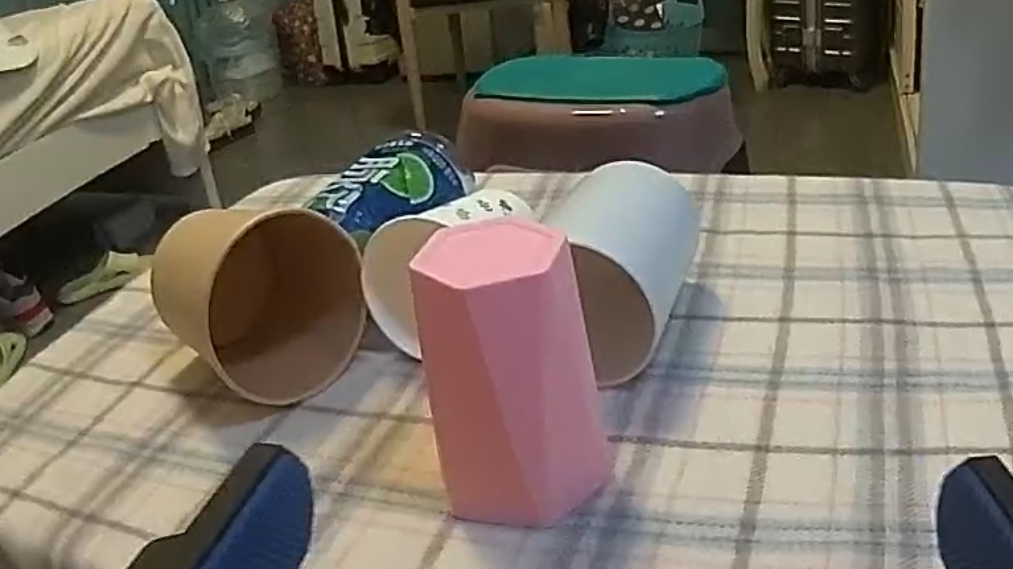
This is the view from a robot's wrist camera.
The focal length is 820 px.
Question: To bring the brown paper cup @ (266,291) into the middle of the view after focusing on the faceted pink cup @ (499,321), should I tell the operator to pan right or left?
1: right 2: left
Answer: 2

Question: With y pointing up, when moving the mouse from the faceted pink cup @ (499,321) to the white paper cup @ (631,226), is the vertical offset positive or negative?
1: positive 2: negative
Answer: 1

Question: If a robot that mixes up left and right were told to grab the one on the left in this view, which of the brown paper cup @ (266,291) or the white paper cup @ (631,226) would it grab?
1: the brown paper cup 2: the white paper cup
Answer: 2

